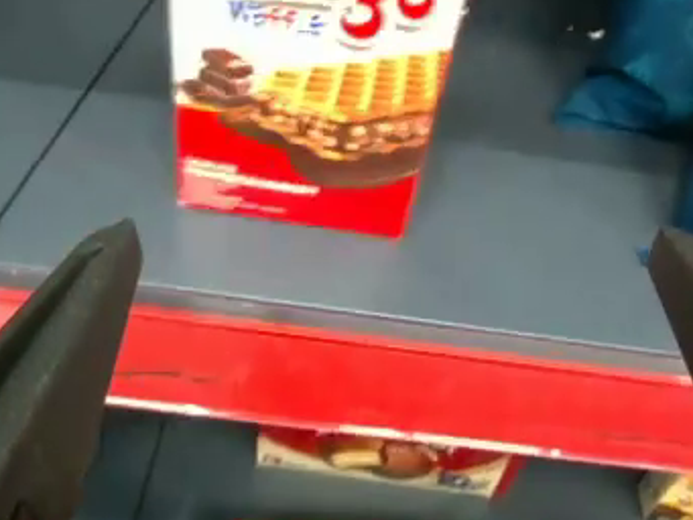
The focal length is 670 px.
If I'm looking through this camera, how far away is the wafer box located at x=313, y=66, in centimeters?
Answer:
Roughly 23.3 centimeters.
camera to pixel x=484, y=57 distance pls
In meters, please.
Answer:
Roughly 0.436 meters.
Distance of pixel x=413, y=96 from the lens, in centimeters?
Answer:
Roughly 23.8 centimeters.
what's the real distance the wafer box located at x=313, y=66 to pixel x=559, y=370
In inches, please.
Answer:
Roughly 5.8 inches.
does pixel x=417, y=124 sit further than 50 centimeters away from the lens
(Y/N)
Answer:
N.
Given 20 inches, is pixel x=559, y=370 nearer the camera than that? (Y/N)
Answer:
Y.
